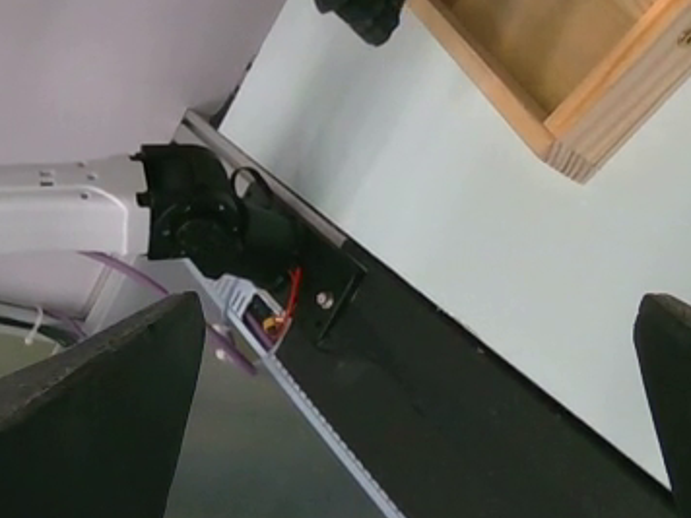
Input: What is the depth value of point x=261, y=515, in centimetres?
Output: That's 62.3cm.
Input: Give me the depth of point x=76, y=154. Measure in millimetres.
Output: Close to 907mm.
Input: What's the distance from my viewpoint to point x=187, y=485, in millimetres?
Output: It's 708mm away.
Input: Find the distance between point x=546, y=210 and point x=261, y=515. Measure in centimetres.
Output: Close to 33.4cm.
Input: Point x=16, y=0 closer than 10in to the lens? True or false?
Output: false
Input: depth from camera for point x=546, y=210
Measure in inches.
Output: Looks like 19.4in.
